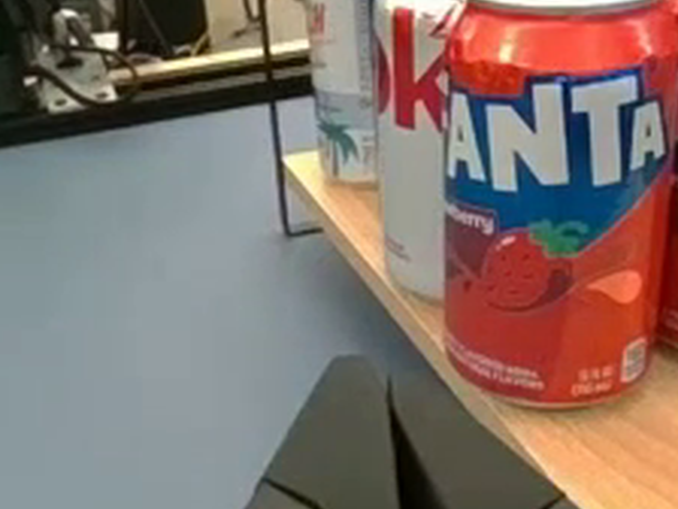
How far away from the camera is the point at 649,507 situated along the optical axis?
259 mm

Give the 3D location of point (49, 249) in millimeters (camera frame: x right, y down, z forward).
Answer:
(-170, -3, 567)

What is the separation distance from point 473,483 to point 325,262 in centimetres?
44.6

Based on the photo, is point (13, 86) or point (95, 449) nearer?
point (95, 449)

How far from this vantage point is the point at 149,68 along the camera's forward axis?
83.1 cm

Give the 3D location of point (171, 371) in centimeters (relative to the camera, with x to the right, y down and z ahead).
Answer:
(-7.4, 5.1, 42.8)

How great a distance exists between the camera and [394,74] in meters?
0.351

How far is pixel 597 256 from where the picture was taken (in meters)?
0.288

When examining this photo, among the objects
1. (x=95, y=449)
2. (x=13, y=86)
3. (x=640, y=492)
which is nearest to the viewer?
(x=640, y=492)

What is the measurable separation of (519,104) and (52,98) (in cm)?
59.8

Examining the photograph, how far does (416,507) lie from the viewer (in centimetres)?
8.1

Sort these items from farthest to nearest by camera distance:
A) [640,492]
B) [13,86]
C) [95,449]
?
[13,86]
[95,449]
[640,492]

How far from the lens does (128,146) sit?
0.756 meters

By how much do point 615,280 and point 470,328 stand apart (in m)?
0.047

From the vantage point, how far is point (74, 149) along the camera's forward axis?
2.489 feet

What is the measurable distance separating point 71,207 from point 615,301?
1.416 ft

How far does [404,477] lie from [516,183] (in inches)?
8.13

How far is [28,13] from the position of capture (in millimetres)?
691

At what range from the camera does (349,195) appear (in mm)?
469

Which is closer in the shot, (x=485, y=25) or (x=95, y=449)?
(x=485, y=25)

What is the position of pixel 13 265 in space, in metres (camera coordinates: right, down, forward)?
(-0.187, 0.006, 0.552)

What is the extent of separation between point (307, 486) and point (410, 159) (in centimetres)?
29.1
